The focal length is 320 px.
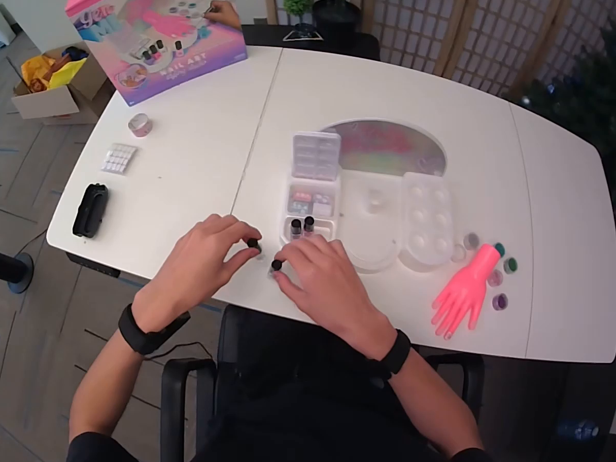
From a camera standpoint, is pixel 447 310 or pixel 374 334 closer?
pixel 374 334

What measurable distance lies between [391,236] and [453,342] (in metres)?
0.210

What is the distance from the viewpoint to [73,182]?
1.824ft

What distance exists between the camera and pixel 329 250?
0.409m

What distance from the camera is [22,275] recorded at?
47.53 inches

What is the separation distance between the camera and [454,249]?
518 millimetres

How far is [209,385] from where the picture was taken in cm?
64.4

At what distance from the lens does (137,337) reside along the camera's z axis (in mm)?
306

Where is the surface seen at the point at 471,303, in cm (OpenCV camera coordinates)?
(29.1, 12.0, 48.8)

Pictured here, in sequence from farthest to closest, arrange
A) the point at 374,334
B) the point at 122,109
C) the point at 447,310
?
the point at 122,109 > the point at 447,310 > the point at 374,334

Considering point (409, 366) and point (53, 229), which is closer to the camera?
point (409, 366)

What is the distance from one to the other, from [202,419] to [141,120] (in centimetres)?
69.4

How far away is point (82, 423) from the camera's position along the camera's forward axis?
27.0cm

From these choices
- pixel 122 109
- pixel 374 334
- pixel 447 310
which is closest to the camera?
pixel 374 334

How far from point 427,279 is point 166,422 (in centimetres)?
50.8

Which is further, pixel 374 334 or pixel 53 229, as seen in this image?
pixel 53 229

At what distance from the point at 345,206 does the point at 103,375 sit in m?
0.429

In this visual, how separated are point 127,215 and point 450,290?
0.610 metres

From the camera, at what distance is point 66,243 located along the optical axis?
507 mm

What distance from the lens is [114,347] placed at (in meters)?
0.303

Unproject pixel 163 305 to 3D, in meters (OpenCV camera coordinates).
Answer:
(-0.159, 0.084, 0.321)

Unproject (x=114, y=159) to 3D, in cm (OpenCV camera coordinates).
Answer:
(-40.1, -15.6, 56.4)

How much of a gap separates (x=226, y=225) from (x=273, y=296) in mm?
177
